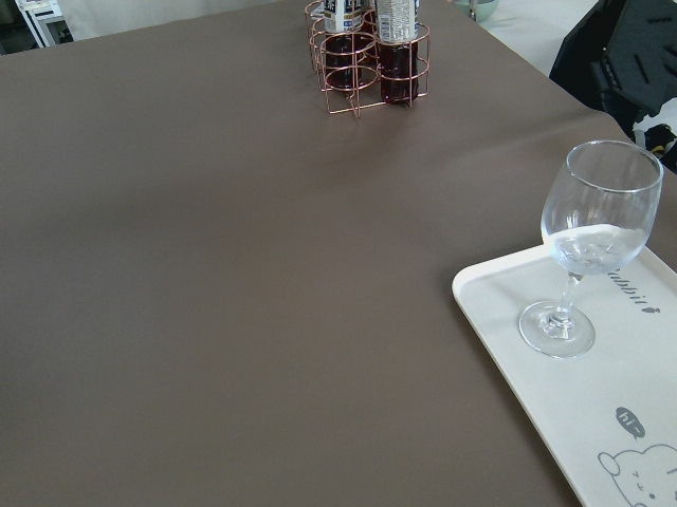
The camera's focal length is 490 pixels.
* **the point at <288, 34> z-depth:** 1119 mm
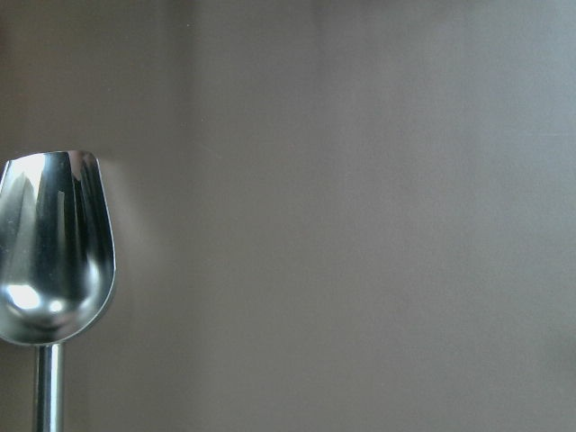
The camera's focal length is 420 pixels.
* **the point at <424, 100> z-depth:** 345 mm
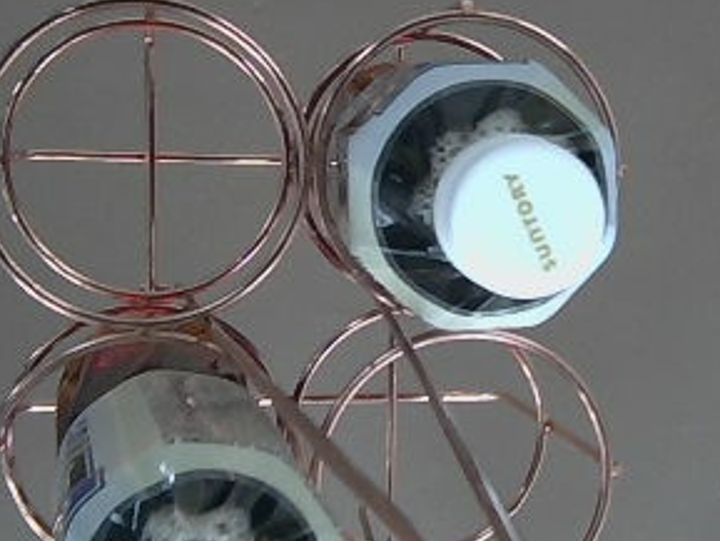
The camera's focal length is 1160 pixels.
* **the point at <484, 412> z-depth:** 601 mm
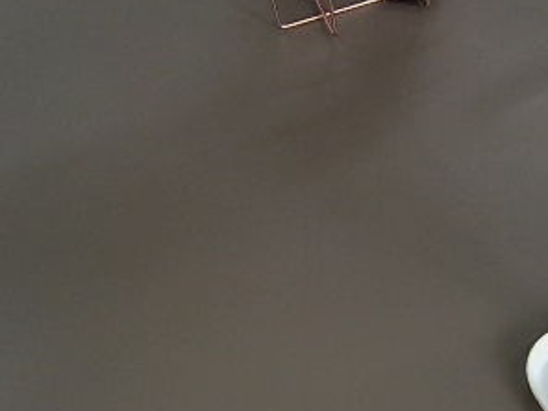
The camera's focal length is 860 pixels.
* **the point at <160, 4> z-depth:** 901 mm
